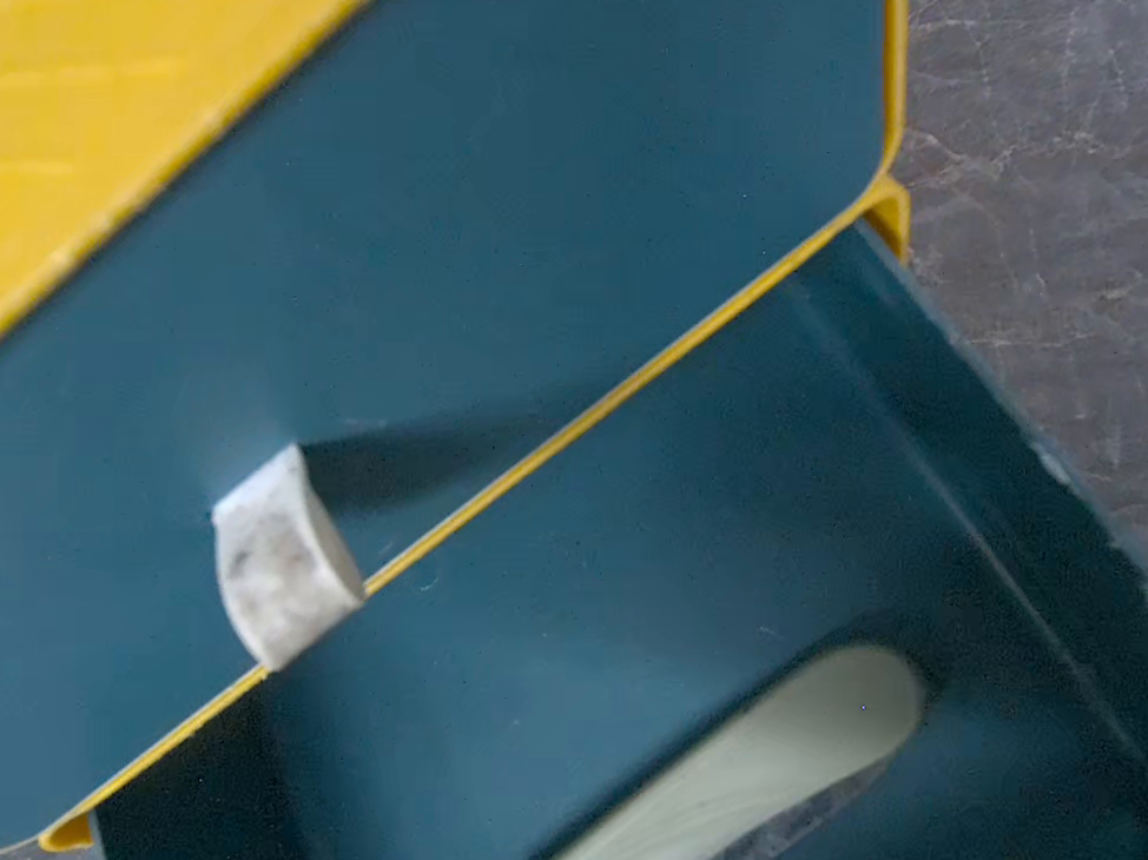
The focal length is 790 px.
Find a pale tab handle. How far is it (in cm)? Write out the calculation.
Pixel: (289, 556)
Edges: (239, 483), (317, 640)
Size in the image = √((317 − 239)² + (640 − 483)²) = 175 px
True size ≈ 2.0 cm
Distance = focal length × true size ÷ size in the image = 790 × 2.0 ÷ 175 = 9.0 cm
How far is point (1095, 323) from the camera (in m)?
0.245
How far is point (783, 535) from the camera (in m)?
0.180
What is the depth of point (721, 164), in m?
0.093
